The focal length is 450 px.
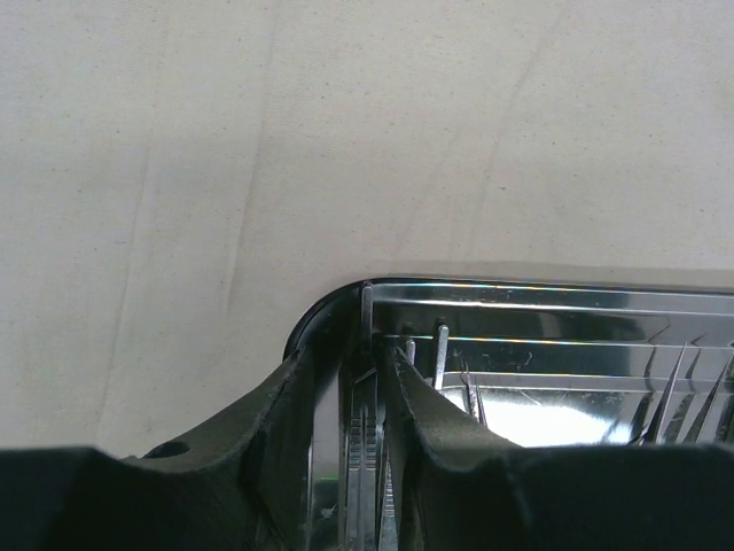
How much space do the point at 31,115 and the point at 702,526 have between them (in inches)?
7.33

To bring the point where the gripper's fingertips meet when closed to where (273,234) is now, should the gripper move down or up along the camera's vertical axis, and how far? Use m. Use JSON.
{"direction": "up", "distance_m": 0.039}

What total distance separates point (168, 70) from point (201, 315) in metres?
0.080

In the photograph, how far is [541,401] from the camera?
0.155m

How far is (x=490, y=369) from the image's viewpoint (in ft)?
0.498

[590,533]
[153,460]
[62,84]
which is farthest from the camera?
[62,84]

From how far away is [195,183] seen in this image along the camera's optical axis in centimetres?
14.6

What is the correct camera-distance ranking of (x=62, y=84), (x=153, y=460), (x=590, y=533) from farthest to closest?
(x=62, y=84)
(x=153, y=460)
(x=590, y=533)

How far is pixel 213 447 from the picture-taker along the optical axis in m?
0.073

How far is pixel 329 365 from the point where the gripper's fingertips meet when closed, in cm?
0.8

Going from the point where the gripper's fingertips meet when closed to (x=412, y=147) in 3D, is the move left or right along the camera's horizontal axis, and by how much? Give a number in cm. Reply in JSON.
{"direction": "right", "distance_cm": 2.1}

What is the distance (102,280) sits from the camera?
0.148m

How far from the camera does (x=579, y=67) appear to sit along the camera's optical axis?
0.481 ft

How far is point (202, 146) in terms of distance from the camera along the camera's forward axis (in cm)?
14.5

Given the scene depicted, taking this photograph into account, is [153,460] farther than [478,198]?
No

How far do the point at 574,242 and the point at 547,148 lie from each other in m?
0.033

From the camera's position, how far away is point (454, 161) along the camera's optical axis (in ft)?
0.487

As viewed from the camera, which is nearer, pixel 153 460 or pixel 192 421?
pixel 153 460

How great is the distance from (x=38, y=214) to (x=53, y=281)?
0.074 ft

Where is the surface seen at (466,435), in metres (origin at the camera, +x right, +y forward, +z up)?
(0.016, 0.077, -0.027)

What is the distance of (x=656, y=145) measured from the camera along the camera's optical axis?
0.150m

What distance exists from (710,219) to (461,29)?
108mm

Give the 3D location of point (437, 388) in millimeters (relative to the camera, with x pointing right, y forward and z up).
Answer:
(22, 152, -37)

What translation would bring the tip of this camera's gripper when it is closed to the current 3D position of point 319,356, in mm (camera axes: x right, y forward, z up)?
(-10, 1, -1)

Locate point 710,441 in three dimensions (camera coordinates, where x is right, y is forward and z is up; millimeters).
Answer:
(123, 161, -59)

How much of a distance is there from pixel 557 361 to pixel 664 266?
51mm

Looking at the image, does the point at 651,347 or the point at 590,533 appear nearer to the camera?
the point at 590,533
